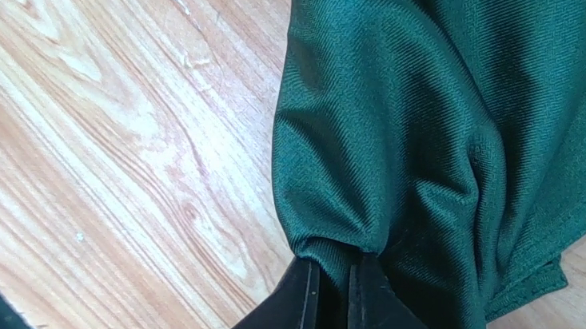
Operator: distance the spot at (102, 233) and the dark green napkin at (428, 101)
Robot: ~12 centimetres
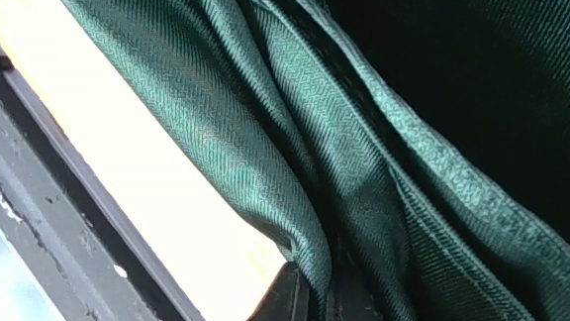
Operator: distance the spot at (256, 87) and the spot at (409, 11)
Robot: ~3 centimetres
